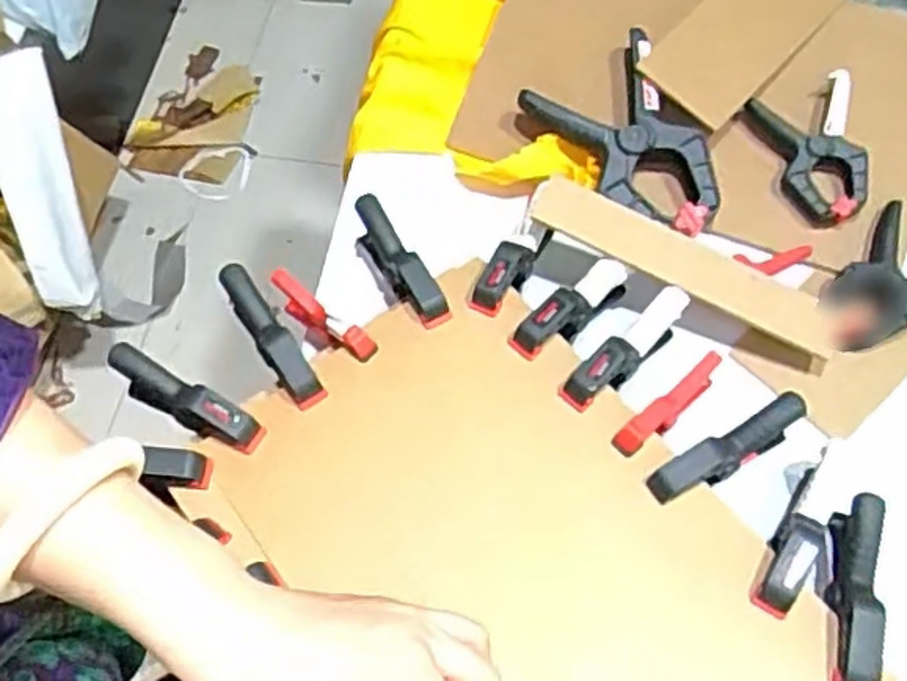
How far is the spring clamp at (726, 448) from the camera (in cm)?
56.3
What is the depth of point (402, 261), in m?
0.62
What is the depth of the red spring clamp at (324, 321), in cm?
62.7
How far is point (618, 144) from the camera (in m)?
0.66
